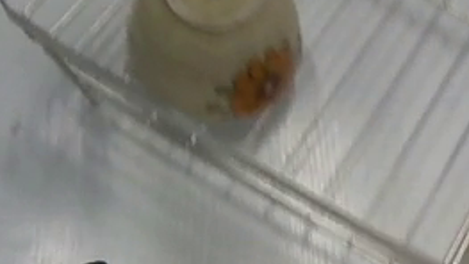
**Should a claim that the orange flower near (268, 74) takes up more space than the cream speckled bowl near (216, 29) be corrected?**
yes

**If the orange flower near (268, 74) and the cream speckled bowl near (216, 29) were each laid flat in a case, which would need the longer case, the cream speckled bowl near (216, 29) or the orange flower near (268, 74)?**
the cream speckled bowl

